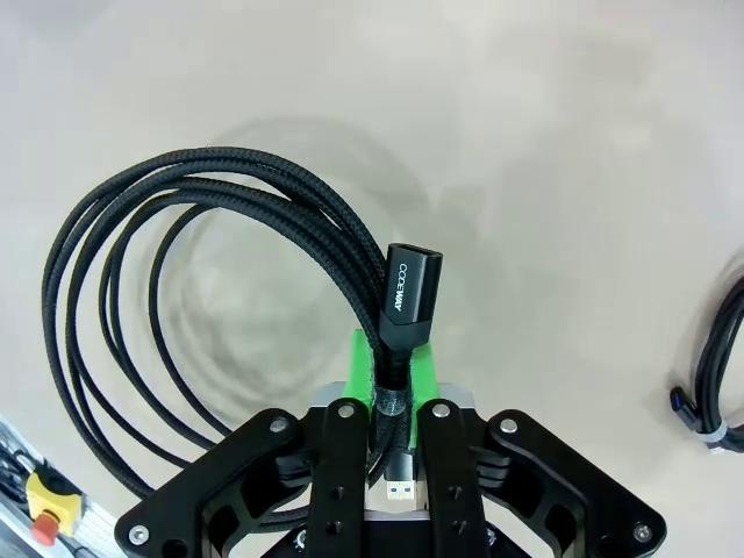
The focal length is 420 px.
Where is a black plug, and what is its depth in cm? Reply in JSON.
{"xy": [408, 290], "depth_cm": 13.1}
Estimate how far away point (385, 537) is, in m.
0.07
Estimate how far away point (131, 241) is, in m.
0.19
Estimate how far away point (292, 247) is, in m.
0.19
